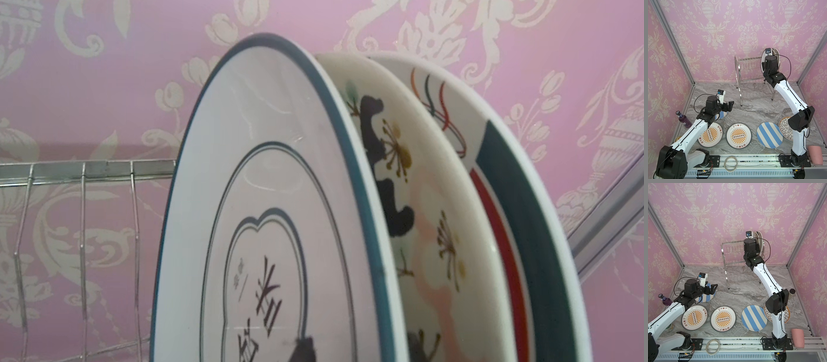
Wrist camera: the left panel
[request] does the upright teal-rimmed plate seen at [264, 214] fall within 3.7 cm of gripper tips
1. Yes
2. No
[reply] 2.
